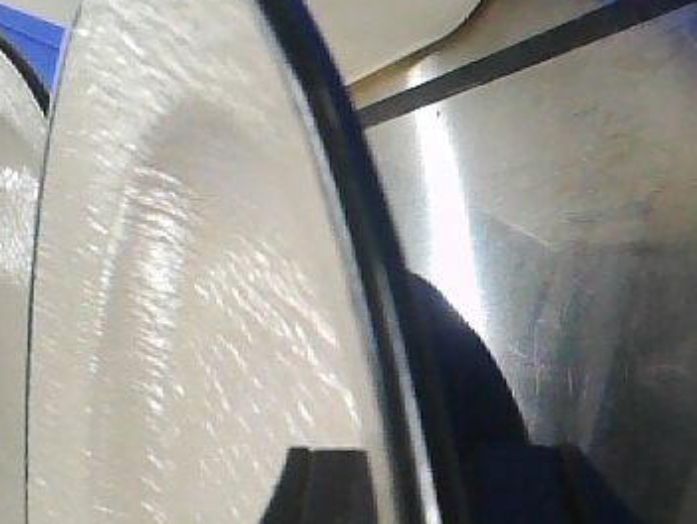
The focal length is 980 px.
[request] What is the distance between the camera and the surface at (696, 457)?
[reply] 29.8 centimeters
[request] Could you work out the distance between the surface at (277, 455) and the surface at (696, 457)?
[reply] 17.2 centimeters
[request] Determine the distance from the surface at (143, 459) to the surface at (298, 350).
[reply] 7.5 centimeters
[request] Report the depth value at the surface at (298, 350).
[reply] 17.1 centimeters
